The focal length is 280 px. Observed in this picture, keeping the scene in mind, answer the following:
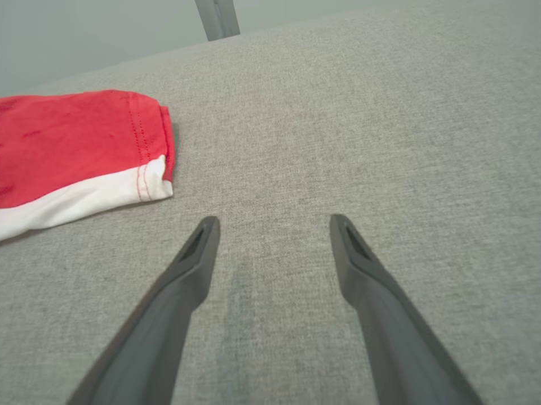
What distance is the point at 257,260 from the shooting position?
12.8 cm

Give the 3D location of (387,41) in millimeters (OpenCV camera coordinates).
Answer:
(100, -137, 236)

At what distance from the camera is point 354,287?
0.274 feet

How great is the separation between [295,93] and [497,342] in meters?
0.179

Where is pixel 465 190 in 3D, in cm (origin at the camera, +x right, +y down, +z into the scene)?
(9.3, -0.6, 13.4)

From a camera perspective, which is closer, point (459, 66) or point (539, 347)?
point (539, 347)

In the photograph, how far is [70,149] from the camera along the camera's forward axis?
7.06 inches

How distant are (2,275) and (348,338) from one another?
7.27 inches

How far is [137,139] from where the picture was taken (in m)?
0.178

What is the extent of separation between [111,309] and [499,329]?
158 mm

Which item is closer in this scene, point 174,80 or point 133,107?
point 133,107

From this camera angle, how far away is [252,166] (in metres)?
0.164

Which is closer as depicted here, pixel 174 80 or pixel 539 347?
pixel 539 347

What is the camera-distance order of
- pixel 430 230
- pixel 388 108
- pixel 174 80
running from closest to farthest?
pixel 430 230
pixel 388 108
pixel 174 80

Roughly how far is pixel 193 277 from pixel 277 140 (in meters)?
0.113

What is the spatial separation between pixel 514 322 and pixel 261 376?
0.311 feet

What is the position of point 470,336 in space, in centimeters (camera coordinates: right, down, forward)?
(7.2, 4.9, 10.1)

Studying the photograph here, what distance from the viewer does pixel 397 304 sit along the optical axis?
7.1cm

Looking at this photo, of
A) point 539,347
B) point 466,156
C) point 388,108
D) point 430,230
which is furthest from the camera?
point 388,108

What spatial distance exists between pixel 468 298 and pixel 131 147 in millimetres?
193

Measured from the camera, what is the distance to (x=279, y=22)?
0.605 m

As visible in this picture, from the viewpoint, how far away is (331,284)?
11.8 cm

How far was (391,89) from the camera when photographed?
0.189 meters
